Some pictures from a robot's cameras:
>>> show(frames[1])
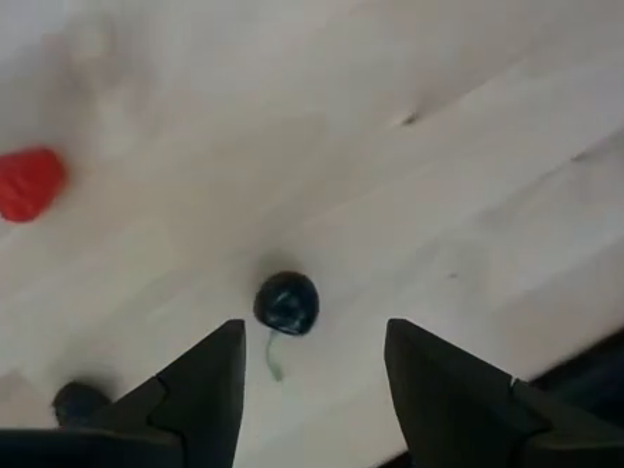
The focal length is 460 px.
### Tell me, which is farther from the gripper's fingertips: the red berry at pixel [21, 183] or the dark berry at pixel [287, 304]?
the red berry

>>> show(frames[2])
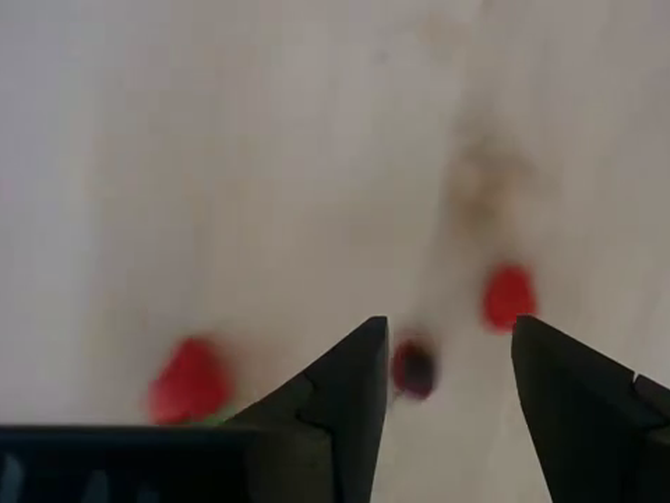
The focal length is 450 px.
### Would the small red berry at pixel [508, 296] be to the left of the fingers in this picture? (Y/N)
N

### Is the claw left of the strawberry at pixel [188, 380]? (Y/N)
N

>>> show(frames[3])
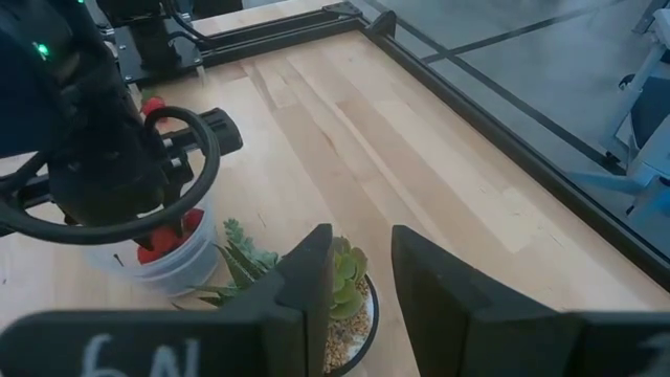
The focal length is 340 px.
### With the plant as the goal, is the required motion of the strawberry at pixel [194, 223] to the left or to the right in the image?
right

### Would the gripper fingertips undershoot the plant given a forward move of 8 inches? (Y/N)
N

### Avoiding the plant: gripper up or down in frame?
up

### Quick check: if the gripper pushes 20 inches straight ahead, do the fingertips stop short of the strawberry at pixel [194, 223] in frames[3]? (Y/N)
N

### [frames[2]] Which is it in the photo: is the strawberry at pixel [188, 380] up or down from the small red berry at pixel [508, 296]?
down

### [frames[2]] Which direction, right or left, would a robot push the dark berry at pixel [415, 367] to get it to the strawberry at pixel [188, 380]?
left

